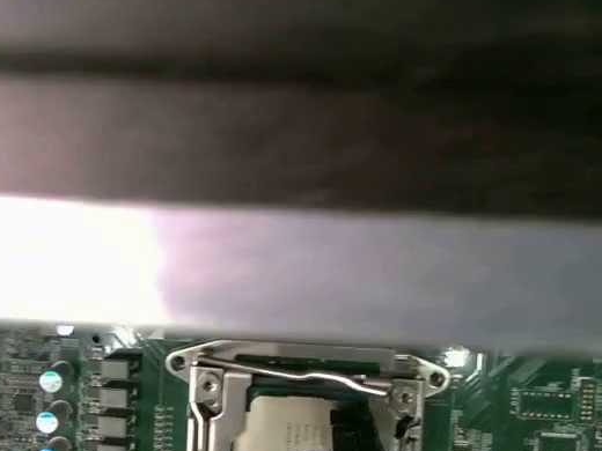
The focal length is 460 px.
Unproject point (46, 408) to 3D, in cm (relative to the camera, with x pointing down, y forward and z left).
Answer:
(6.9, 16.9, 9.5)

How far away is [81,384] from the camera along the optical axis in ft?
0.55

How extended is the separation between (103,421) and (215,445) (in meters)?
0.04

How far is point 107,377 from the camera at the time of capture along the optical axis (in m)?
0.17

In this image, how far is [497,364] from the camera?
168mm

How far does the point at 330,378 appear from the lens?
16.0 cm

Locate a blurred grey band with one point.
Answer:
(287,161)

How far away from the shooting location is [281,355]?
16.4cm

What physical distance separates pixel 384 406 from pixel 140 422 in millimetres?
90

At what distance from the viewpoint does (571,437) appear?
171 millimetres

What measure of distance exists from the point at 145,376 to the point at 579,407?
0.16 metres

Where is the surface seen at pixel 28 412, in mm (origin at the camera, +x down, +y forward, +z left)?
(70, 169, 102)

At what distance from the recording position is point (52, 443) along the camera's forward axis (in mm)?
168

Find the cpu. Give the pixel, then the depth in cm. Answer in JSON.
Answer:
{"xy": [277, 440], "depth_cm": 16.0}

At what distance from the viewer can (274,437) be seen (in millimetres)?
160

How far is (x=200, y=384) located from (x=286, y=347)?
3.2 centimetres
